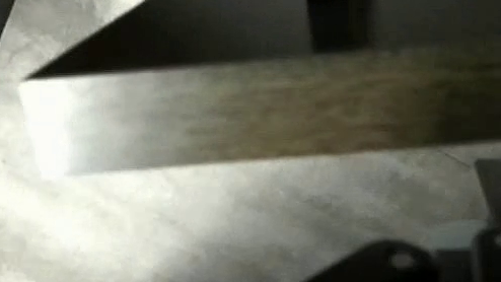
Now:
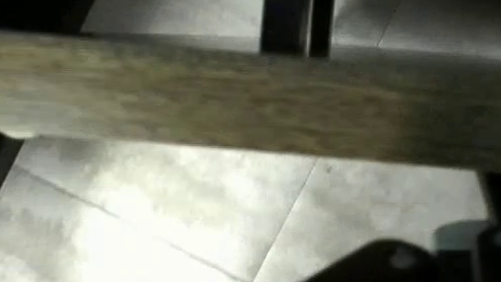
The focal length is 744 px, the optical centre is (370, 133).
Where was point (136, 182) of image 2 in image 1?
out of view
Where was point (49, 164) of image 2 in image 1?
out of view
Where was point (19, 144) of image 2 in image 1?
out of view
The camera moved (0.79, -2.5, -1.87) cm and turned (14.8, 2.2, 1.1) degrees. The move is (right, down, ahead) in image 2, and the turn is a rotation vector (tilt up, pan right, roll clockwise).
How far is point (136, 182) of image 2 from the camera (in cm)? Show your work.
In image 1: out of view, so can't triangulate
Depth by eye ≈ 83.8 cm
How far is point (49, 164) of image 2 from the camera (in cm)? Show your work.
In image 1: out of view, so can't triangulate
Depth by eye ≈ 83.3 cm
